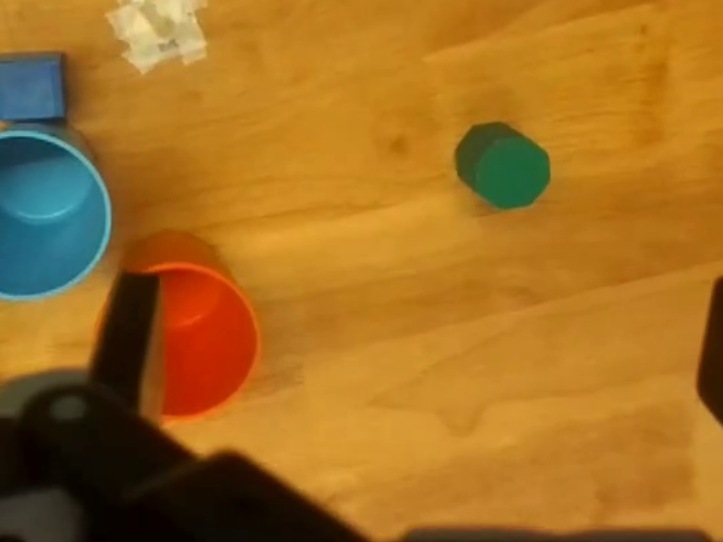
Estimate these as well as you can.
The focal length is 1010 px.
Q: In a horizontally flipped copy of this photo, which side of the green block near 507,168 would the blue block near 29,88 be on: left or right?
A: Right
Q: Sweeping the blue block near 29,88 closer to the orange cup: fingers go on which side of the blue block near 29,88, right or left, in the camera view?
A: Left
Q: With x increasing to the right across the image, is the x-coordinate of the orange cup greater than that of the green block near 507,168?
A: No
